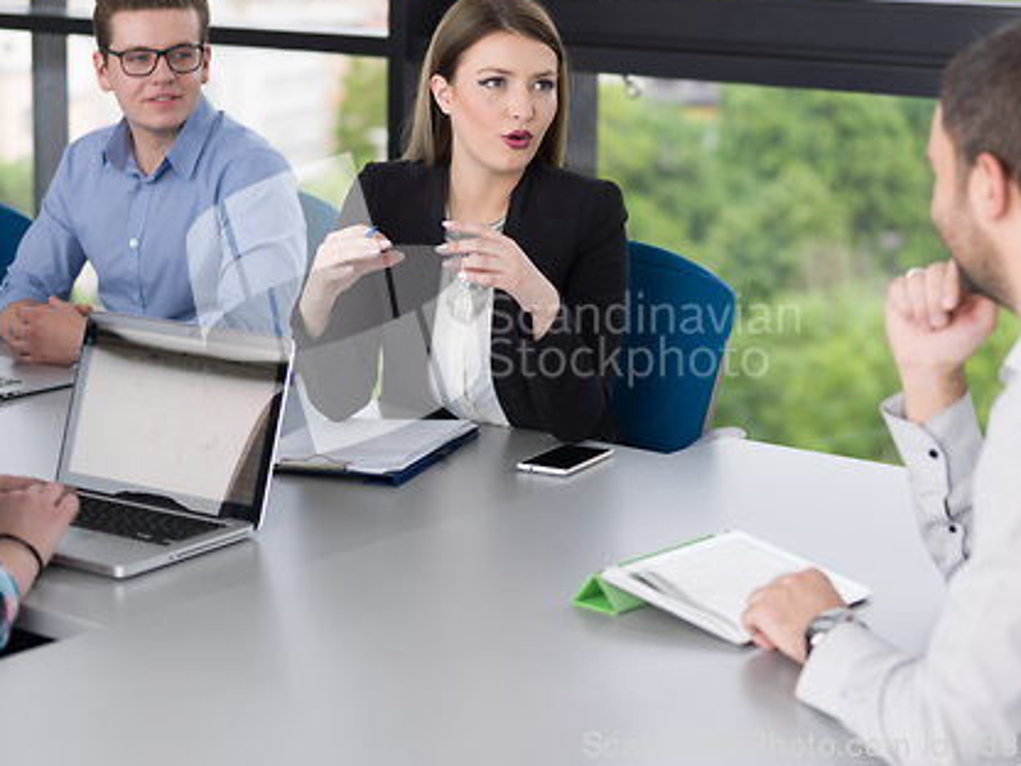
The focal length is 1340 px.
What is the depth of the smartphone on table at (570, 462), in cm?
194.4
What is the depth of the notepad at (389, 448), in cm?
199.6
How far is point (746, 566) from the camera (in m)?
1.507
